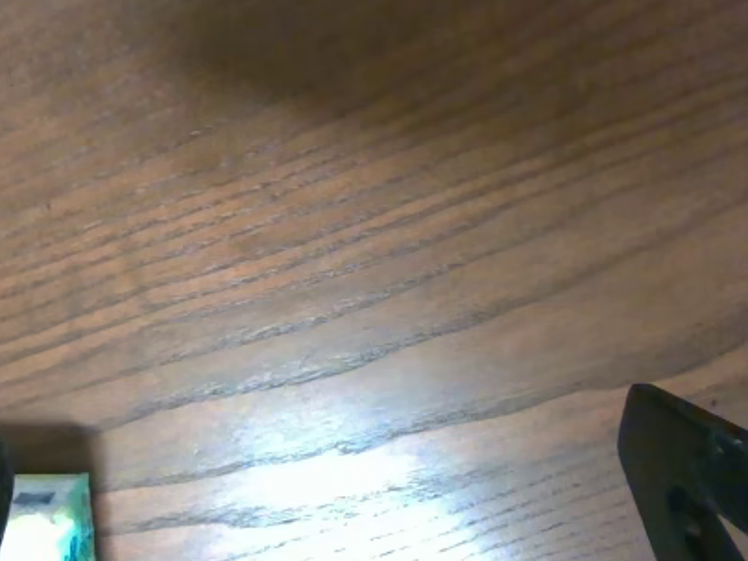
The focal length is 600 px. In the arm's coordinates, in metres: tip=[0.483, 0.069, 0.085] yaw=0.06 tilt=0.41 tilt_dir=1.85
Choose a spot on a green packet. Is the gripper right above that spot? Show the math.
Green packet: pixel (48, 545)
Spot straight below the gripper: (324, 341)
Gap right in the image ≈ -0.081 m
Gap up in the image ≈ -0.058 m
Image right, in the arm's axes = (cos(yaw), sin(yaw)) = (cos(0.06), sin(0.06)) = (0.998, 0.060)
Image up, in the arm's axes = (-sin(yaw), cos(yaw)) = (-0.060, 0.998)
Move = gap right × image right + gap up × image up = -0.081 × (0.998, 0.060) + (-0.058) × (-0.060, 0.998) = (-0.077, -0.063) m
Target = tip + move = (0.483, 0.069) + (-0.077, -0.063) = (0.406, 0.006) m
Length of the move = √((-0.077)² + (-0.063)²) = 0.099 m
Lined up (within 0.02 m)? 0.099 ≥ 0.02, so no
